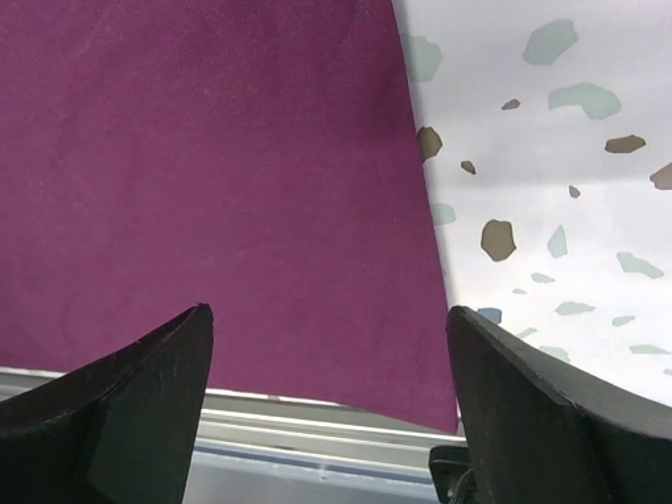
[request] 76 mm — is the spot at pixel column 670, row 246 closer than that to the camera?
[reply] No.
[request] Please tell me the depth of the spot at pixel column 332, row 426 as seen from the camera. Roughly is fine. Tell me briefly.
[reply] About 327 mm from the camera.
[request] What distance is there between the spot at pixel column 332, row 426 and the spot at pixel column 519, row 323? Roughly is fine. Tell me briefly.
[reply] I'd say 156 mm.
